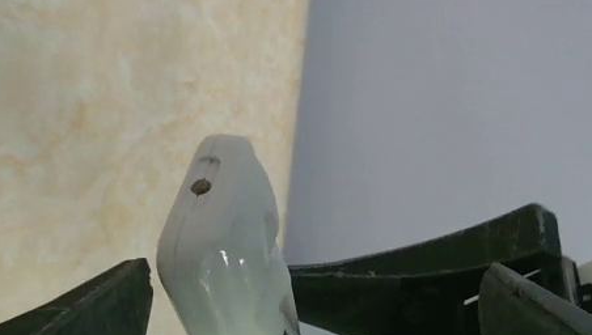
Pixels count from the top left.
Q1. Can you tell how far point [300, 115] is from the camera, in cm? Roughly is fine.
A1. It's about 81 centimeters away.

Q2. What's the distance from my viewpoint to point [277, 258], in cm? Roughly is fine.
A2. Roughly 17 centimeters from the viewpoint.

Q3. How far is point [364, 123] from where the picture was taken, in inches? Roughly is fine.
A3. The camera is 31 inches from point [364, 123].

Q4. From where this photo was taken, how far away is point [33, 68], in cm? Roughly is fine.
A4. It's 30 centimeters away.

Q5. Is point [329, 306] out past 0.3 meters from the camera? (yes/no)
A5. No.

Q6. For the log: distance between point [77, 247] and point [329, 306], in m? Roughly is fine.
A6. Just about 0.19 meters.

